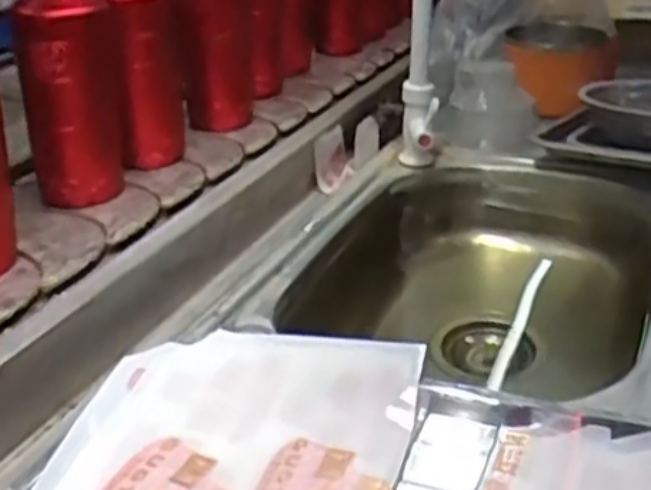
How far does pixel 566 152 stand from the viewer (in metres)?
0.883

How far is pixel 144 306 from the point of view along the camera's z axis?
714mm

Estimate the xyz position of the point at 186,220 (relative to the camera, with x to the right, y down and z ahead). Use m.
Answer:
(-0.118, -0.022, 0.753)

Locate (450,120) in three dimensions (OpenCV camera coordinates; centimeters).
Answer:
(14.7, -14.7, 99.8)

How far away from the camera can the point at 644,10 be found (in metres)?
1.289

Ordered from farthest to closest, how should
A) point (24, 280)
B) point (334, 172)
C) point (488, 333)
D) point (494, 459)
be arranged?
1. point (334, 172)
2. point (488, 333)
3. point (24, 280)
4. point (494, 459)

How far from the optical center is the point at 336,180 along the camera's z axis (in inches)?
38.72

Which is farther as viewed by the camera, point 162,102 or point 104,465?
point 162,102

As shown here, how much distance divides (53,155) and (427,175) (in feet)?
1.256

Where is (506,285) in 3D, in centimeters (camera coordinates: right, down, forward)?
(17.1, 3.8, 80.4)

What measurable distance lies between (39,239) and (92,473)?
0.278 m

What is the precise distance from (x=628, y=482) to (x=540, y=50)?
0.682 meters

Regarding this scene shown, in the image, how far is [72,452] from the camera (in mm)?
535

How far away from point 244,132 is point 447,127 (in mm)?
240

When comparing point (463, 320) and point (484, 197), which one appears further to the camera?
point (484, 197)

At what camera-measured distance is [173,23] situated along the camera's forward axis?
0.875m

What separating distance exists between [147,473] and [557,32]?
774mm

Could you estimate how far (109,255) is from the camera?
2.367ft

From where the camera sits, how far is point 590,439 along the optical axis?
508mm

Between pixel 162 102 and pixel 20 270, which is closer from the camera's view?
pixel 20 270

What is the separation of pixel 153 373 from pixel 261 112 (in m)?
0.507

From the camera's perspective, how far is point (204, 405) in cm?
56.9

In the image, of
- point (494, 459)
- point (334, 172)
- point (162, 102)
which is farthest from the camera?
point (334, 172)
